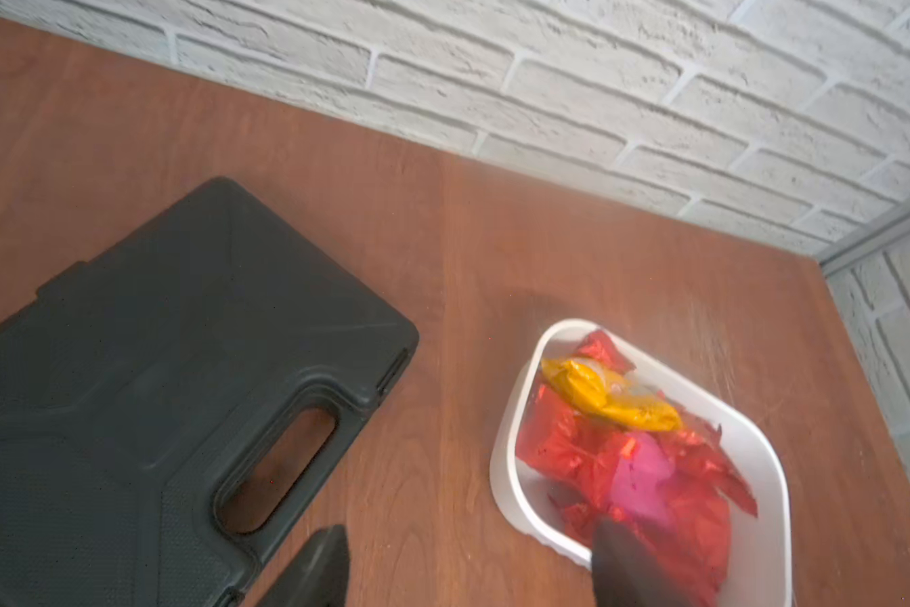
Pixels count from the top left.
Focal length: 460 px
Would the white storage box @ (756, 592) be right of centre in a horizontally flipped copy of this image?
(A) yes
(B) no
B
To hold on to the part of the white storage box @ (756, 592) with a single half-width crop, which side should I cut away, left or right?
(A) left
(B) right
A
